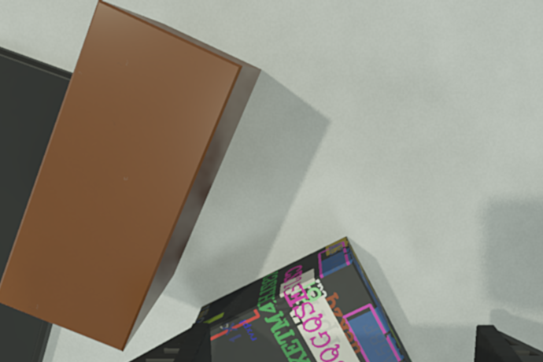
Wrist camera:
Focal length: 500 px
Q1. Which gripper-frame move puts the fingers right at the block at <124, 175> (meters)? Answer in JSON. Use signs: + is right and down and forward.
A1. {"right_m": -0.058, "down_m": -0.058, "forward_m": -0.016}

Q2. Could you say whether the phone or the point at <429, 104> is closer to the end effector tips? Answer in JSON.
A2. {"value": "point at <429, 104>"}

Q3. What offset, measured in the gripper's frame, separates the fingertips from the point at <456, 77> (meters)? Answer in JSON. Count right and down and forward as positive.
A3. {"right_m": 0.042, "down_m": -0.085, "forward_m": 0.041}

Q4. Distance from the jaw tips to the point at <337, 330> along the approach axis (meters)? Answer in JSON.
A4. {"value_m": 0.016}

